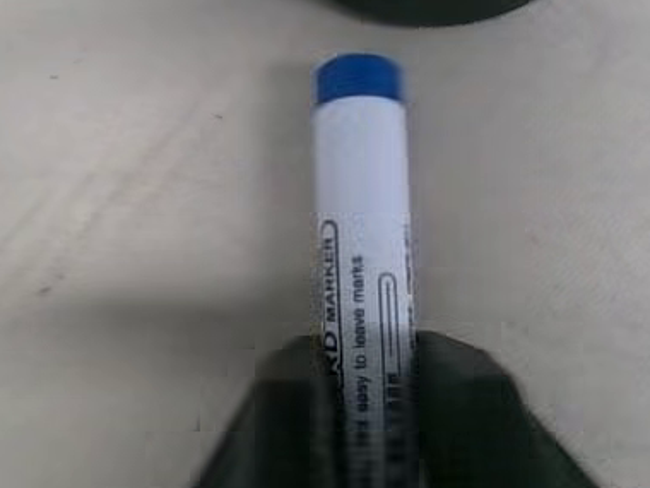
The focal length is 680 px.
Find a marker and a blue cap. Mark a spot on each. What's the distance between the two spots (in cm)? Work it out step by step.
Marker: at (361, 141), depth ≈ 9.7 cm
Blue cap: at (349, 76), depth ≈ 9.9 cm
Difference in the image plane ≈ 1.0 cm
Depth difference = 9.9 − 9.7 = 0.2 cm
Straight-line distance = √(difference in the image plane² + depth difference²) = √(1.0² + 0.2²) = 1.0 cm
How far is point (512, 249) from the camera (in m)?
0.111
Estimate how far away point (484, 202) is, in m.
0.113
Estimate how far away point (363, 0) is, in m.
0.116
